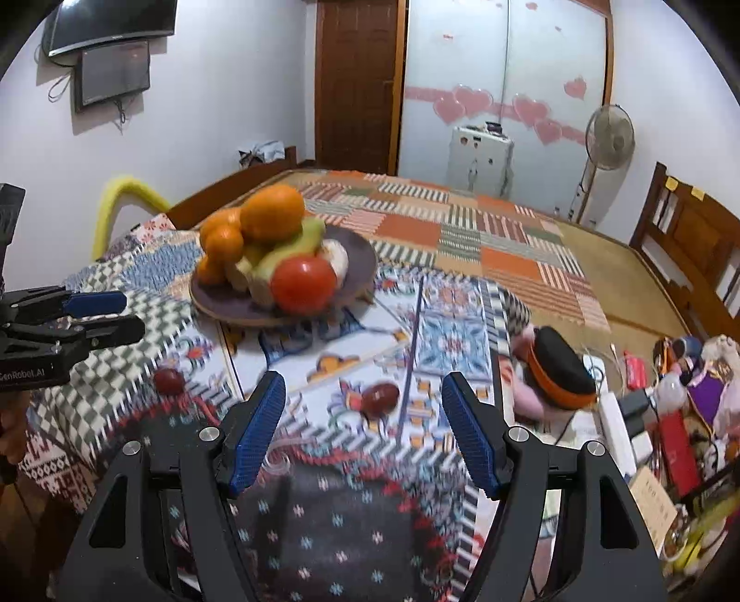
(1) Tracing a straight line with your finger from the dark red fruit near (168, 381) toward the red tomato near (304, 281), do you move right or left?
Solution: Right.
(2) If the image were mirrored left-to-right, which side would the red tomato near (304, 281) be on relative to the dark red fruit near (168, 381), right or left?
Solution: Left.
